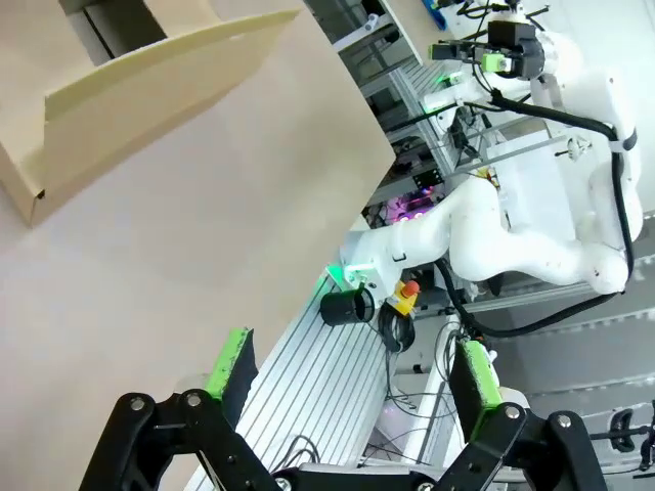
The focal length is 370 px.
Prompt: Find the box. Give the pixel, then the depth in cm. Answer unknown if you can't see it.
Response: 134,86, 26.2 centimeters

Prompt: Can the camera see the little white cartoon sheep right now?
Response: No

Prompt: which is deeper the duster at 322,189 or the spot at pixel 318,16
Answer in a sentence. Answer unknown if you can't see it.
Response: unknown

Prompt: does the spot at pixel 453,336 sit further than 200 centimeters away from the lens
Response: No

